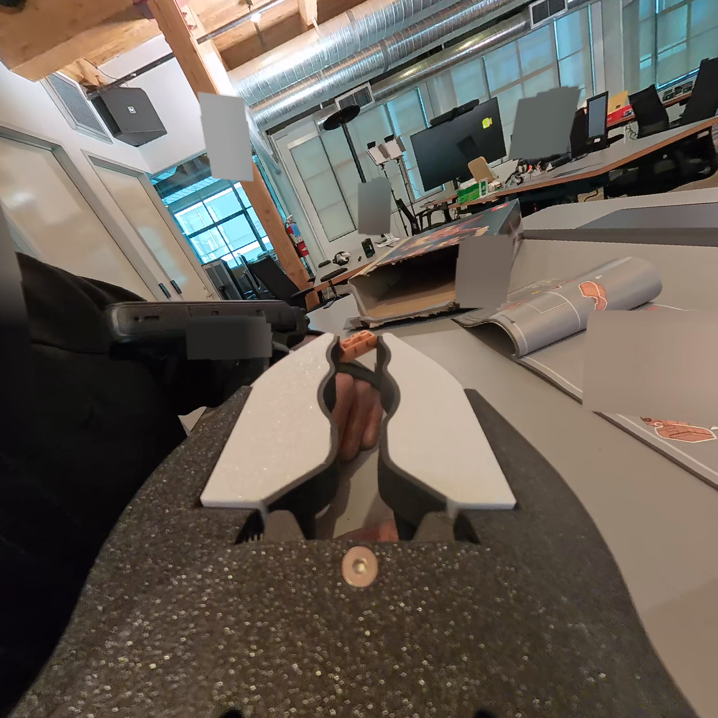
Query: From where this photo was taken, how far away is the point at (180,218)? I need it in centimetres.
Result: 473 centimetres
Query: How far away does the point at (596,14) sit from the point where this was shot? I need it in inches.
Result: 187 inches
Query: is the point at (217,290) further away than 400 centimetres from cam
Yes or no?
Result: No
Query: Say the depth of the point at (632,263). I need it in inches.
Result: 10 inches
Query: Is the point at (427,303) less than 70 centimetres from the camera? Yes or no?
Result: Yes
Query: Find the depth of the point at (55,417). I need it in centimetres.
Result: 20 centimetres
